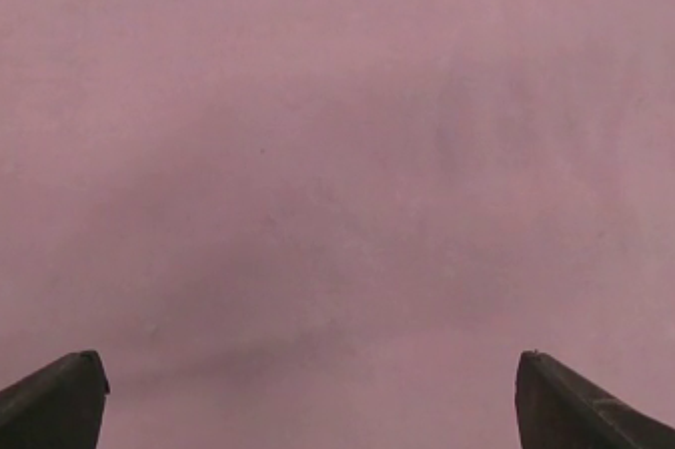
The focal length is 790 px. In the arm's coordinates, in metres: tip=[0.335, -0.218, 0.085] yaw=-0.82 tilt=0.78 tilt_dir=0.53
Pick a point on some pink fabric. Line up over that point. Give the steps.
Pink fabric: at (309, 103)
Spot straight below the gripper: (264, 314)
Error right in the picture ≈ 0.012 m
Error up in the picture ≈ 0.056 m
Picture right, in the arm's axes = (cos(yaw), sin(yaw)) = (cos(-0.82), sin(-0.82)) = (0.682, -0.731)
Picture up, in the arm's axes = (-sin(yaw), cos(yaw)) = (0.731, 0.682)
Move = error right · picture right + error up · picture up = 0.012 · (0.682, -0.731) + 0.056 · (0.731, 0.682) = (0.049, 0.029) m
New position = tip + move = (0.335, -0.218) + (0.049, 0.029) = (0.384, -0.189) m
Length of the move = √(0.049² + 0.029²) = 0.057 m
Lined up to begin with (within 0.02 m)? 0.057 ≥ 0.02, so no
